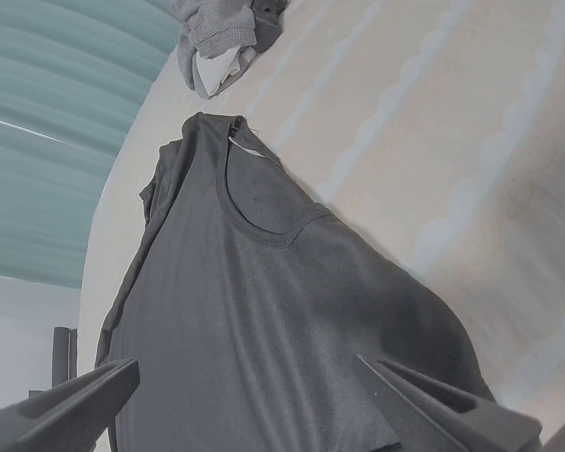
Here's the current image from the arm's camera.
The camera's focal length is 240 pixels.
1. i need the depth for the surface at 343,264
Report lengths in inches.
Somewhere near 5.2 inches.
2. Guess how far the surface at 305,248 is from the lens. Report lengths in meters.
About 0.154 meters.
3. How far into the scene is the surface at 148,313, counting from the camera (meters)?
Somewhere near 0.285 meters.
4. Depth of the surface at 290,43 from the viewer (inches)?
It's 9.5 inches away.
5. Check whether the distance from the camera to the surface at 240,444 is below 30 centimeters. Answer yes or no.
yes
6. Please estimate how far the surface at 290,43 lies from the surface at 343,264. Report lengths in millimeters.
I get 259 millimeters.
